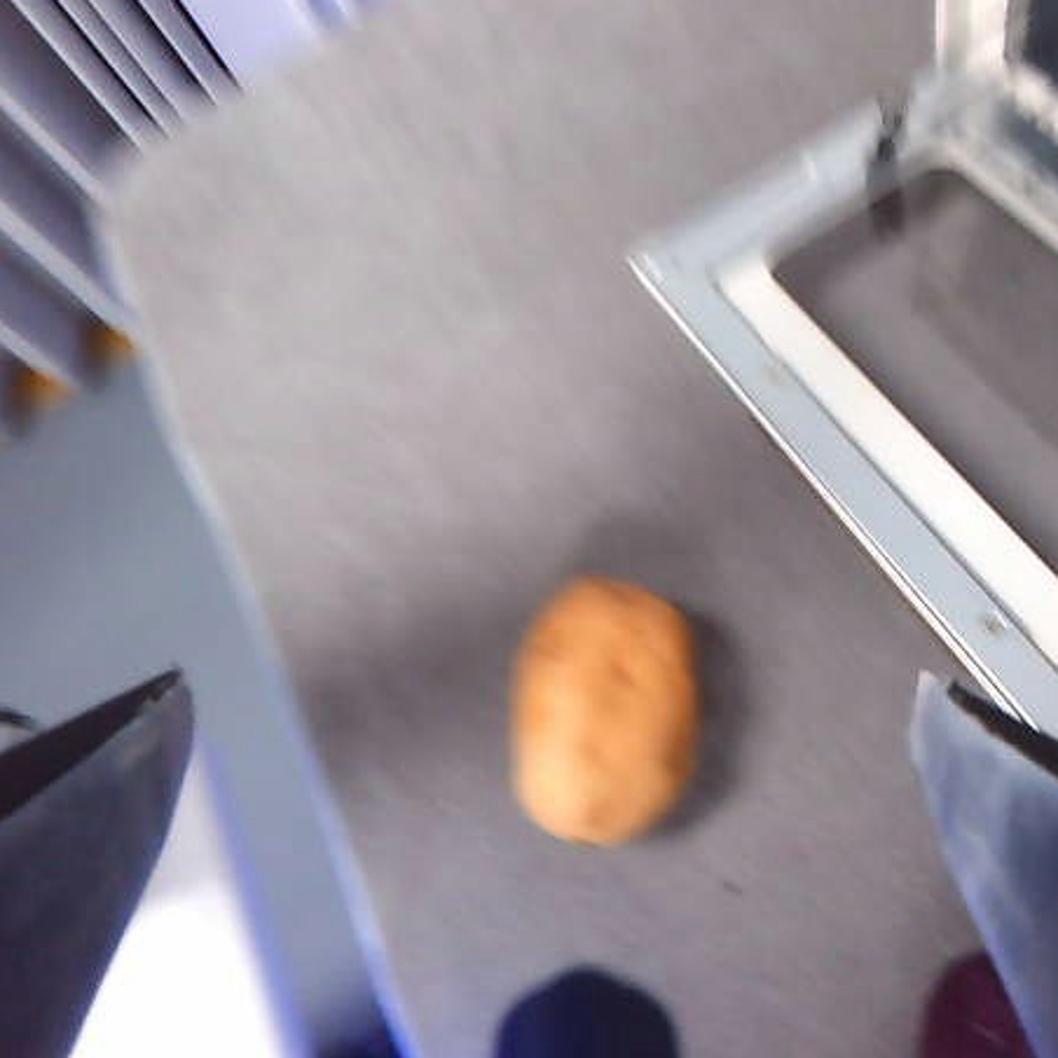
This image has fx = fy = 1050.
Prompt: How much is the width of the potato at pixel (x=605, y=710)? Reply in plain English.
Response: In reality, the potato at pixel (x=605, y=710) is 6.9 cm wide.

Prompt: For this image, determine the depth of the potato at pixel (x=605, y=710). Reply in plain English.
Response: The potato at pixel (x=605, y=710) has a depth from the camera of 35.2 cm.

